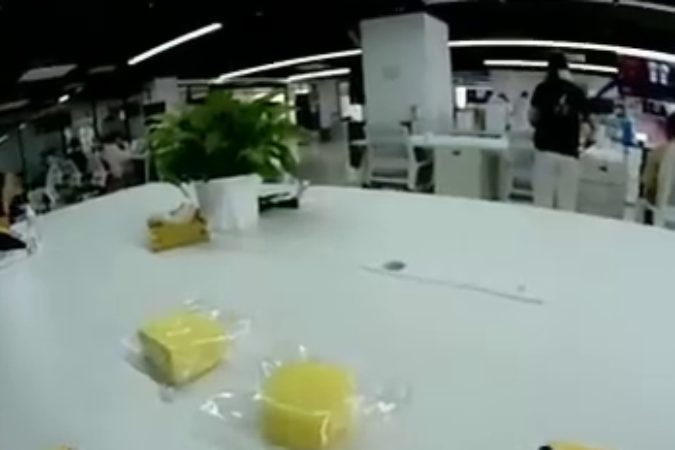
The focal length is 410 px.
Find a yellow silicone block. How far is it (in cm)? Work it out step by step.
Pixel: (307, 396)
Endpoints: (260, 407), (352, 407)
Size in the image = 352 - 260 = 92 px
True size: about 7.3 cm
Depth = focal length * true size / size in the image = 410 * 7.3 / 92 = 32.5 cm
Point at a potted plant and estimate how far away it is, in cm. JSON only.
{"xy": [224, 144], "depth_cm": 82.9}
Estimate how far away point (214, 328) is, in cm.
43.1
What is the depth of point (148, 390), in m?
0.390
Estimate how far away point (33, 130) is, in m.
4.767
